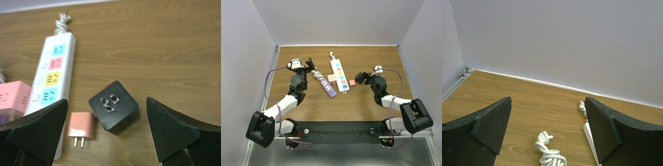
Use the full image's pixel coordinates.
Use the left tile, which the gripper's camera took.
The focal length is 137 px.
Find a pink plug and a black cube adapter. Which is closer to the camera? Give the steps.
Pink plug: at (81, 125), depth ≈ 23.1 cm
Black cube adapter: at (115, 107), depth ≈ 19.8 cm
Compare the depths: 19.8 < 23.1
Closer: black cube adapter
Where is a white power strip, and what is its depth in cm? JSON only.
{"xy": [55, 86], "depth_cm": 28.5}
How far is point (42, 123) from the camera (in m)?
0.098
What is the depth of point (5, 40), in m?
0.474
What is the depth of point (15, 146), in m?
0.071
